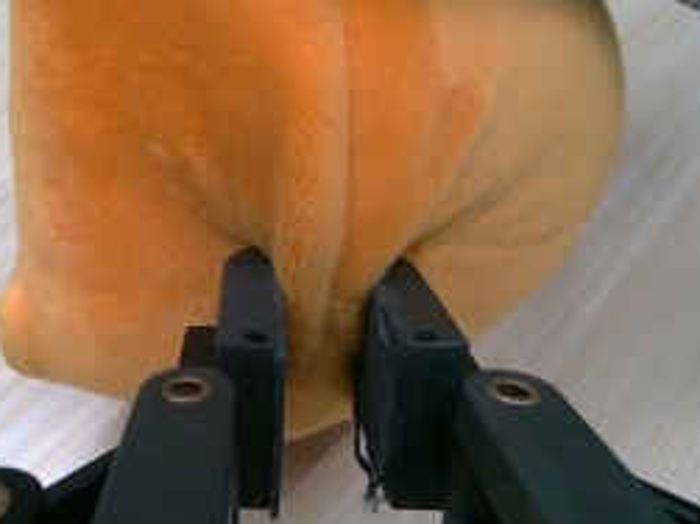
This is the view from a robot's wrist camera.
Measured from the camera, point column 185, row 68 sits behind point column 227, row 358 by 1.2 inches.
Checking point column 241, row 29 against point column 553, row 313, the farther from the camera turns out to be point column 553, row 313.
In this image, the depth of point column 472, row 149 is roughly 4.5 inches.
The distance from the camera to point column 575, row 182 is 4.6 inches.
